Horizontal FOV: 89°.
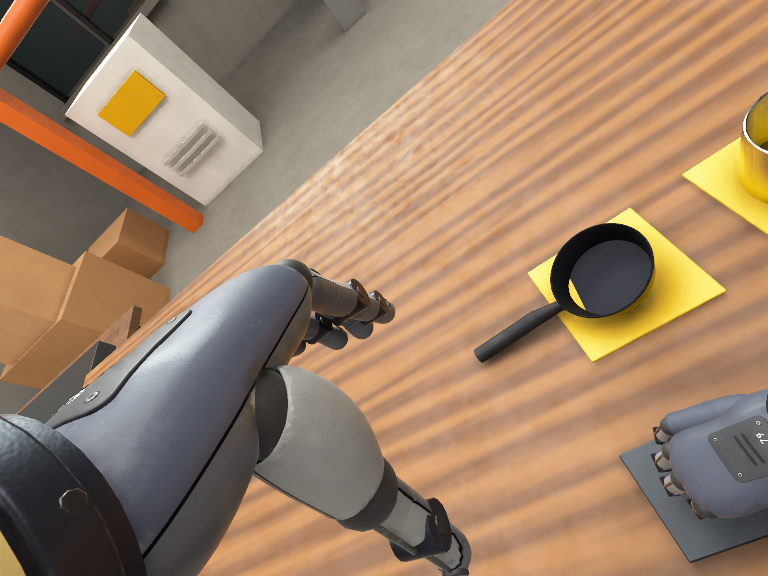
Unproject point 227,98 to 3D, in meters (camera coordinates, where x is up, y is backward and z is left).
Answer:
(1.824, -3.735, 1.507)

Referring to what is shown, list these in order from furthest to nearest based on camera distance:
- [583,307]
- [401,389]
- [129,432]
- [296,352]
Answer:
[401,389]
[583,307]
[296,352]
[129,432]

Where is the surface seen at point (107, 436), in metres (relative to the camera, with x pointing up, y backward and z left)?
(-0.026, -0.069, 0.049)

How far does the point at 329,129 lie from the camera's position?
308.7 centimetres

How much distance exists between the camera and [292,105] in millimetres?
3773

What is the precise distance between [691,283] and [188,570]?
0.552 meters

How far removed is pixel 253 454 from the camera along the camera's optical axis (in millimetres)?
84

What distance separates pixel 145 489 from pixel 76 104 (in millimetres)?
4076

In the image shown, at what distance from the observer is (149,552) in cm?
6.2

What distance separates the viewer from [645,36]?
64.9 centimetres

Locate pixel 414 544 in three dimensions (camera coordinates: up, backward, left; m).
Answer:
(-0.085, -0.129, -0.010)

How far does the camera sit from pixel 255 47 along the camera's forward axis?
559.5 centimetres

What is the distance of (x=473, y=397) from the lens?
0.549m

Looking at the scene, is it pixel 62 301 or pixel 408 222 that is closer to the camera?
pixel 408 222

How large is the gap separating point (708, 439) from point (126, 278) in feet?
12.359

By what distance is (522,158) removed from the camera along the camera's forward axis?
68.8 cm

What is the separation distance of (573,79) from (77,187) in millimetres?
6665

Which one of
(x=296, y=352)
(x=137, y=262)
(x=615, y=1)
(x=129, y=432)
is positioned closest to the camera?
(x=129, y=432)

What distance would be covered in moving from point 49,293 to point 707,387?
3526 millimetres

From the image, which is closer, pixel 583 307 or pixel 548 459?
pixel 548 459

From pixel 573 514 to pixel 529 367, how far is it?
6.76 inches

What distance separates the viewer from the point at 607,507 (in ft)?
1.351

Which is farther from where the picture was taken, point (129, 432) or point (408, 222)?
point (408, 222)
